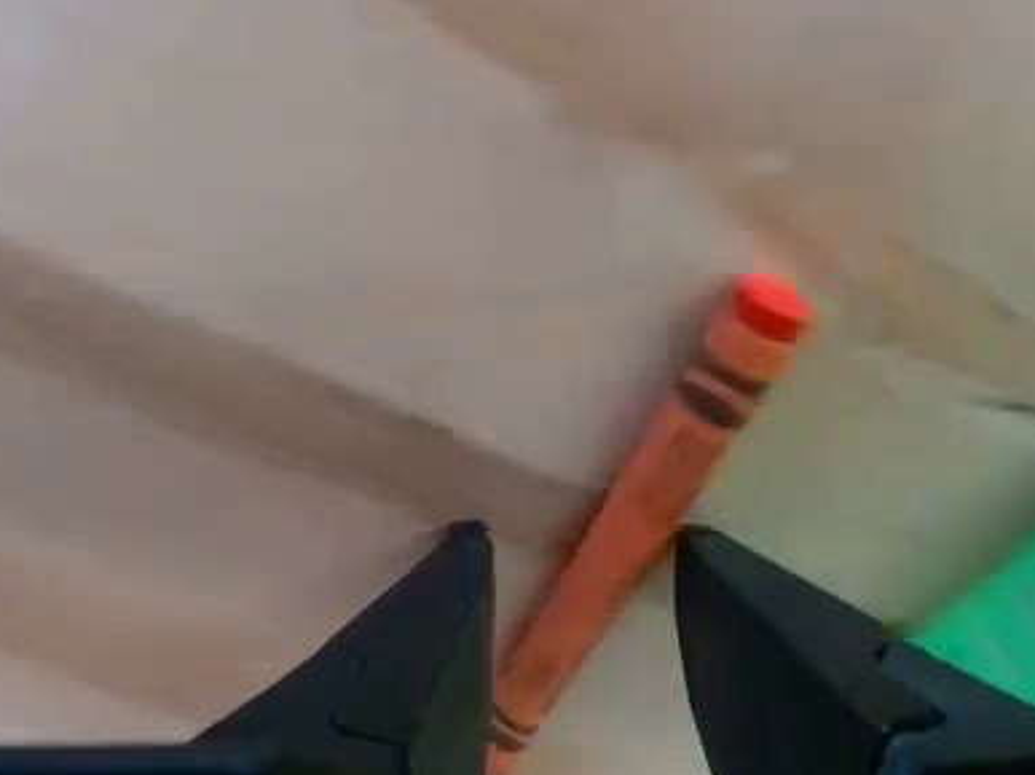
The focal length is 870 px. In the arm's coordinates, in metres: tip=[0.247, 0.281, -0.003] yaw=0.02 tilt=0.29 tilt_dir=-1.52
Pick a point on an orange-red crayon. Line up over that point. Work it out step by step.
Orange-red crayon: at (634, 521)
Where the gripper would land: (596, 560)
Gap right in the picture ≈ 0.004 m
Gap up in the picture ≈ 0.006 m
Picture right, in the arm's axes = (cos(yaw), sin(yaw)) = (cos(0.02), sin(0.02)) = (1.000, 0.020)
Picture up, in the arm's axes = (-sin(yaw), cos(yaw)) = (-0.020, 1.000)
Move = gap right · picture right + gap up · picture up = 0.004 · (1.000, 0.020) + 0.006 · (-0.020, 1.000) = (0.004, 0.006) m
New position = tip + move = (0.247, 0.281) + (0.004, 0.006) = (0.251, 0.287) m
Length of the move = √(0.004² + 0.006²) = 0.007 m
Lined up before the move (within 0.02 m)? 0.007 < 0.02, so yes
